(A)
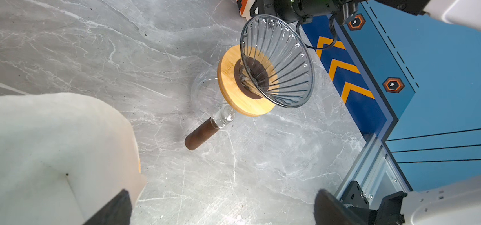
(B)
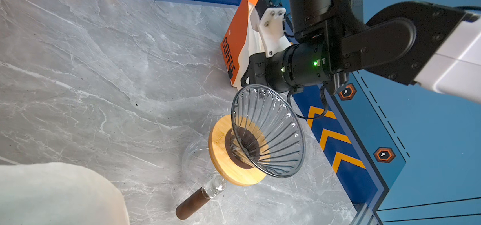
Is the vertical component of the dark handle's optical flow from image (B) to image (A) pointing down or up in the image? Up
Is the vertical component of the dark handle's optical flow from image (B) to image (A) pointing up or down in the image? Up
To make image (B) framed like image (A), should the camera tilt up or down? Down
